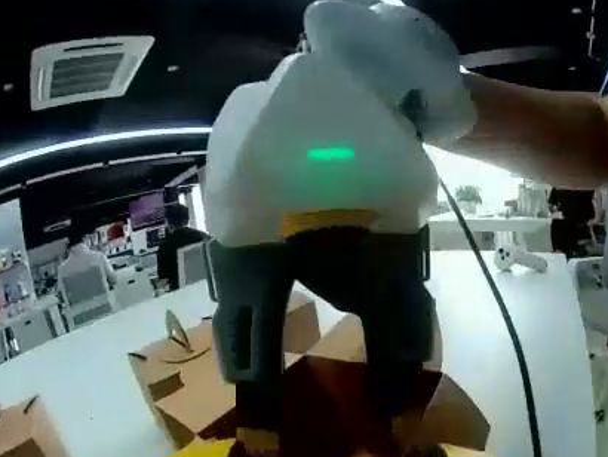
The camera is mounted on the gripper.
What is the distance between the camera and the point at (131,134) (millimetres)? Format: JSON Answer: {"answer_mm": 3545}
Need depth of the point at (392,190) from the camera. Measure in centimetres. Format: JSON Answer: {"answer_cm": 7.4}
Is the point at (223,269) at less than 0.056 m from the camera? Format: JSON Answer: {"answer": false}
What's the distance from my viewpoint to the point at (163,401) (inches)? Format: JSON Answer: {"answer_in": 6.1}
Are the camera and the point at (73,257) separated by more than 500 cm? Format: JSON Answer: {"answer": false}
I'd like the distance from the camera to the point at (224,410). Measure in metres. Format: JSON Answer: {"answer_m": 0.142}
